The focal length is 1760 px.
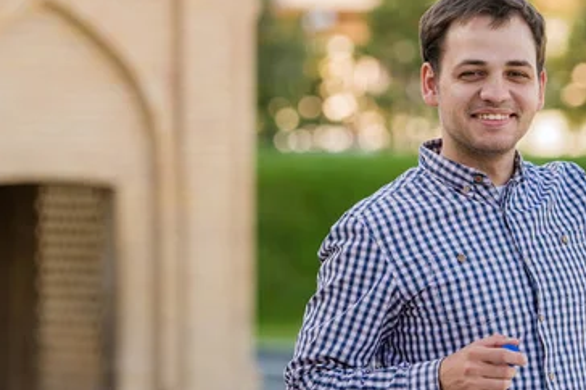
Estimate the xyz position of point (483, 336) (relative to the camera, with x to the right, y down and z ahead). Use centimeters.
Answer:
(32, 24, 298)

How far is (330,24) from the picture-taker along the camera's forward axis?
190 ft

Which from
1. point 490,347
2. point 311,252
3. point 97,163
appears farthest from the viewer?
point 311,252

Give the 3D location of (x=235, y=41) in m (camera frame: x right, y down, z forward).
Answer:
(-0.42, -1.12, 12.88)

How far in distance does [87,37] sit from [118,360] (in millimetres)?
2360

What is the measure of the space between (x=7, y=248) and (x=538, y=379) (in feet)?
40.2

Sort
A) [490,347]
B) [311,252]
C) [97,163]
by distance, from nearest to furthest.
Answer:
1. [490,347]
2. [97,163]
3. [311,252]

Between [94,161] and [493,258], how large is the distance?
9.76 meters

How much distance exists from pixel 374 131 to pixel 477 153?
41215mm

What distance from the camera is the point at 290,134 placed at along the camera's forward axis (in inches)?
1521

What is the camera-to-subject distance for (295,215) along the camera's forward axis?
25098 millimetres

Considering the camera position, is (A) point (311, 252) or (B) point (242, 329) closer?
(B) point (242, 329)

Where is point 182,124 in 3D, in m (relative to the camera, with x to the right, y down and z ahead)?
(-0.80, -0.51, 12.79)

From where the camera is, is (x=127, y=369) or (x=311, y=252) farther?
(x=311, y=252)

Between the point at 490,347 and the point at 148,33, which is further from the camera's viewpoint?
the point at 148,33

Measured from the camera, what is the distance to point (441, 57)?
3.16 metres

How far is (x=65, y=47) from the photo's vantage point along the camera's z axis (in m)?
12.5

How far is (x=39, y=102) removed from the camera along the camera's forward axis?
40.7ft

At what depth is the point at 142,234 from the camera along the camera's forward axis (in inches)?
504

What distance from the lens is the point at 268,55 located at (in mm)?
34983

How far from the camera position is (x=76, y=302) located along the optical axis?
46.8ft

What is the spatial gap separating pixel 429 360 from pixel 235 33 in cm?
1002

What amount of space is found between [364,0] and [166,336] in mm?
45485
